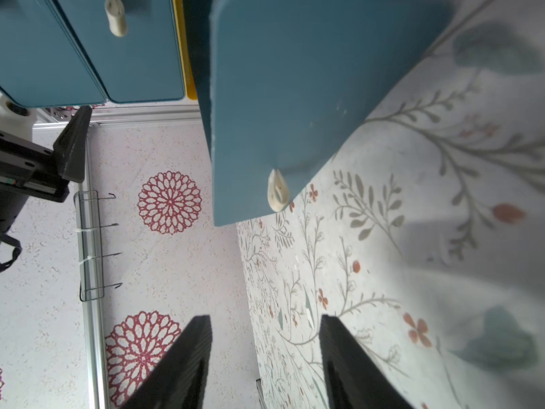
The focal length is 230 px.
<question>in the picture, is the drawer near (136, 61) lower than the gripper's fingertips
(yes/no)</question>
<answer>No</answer>
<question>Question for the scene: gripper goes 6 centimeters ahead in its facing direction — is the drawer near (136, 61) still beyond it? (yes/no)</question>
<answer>Yes</answer>
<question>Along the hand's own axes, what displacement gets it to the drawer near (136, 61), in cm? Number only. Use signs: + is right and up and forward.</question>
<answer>-10.6, 9.9, 15.0</answer>
